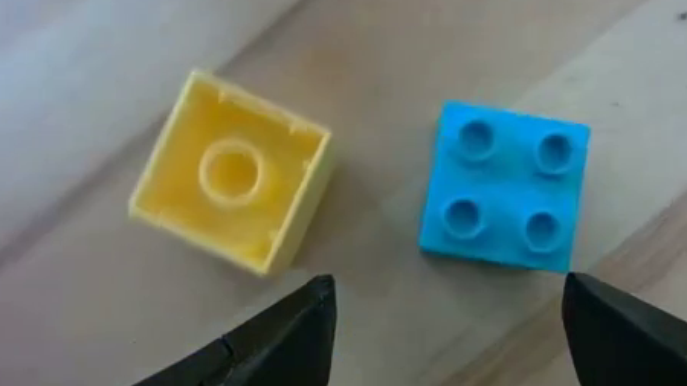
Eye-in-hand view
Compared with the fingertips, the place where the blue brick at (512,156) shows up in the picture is higher.
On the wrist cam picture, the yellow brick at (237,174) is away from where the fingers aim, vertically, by 27 millimeters up.
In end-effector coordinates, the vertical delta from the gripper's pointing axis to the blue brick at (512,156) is 30 millimeters up.
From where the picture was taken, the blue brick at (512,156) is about 105 millimeters away.
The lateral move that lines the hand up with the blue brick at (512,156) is 12 millimeters right.
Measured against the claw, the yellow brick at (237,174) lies left.
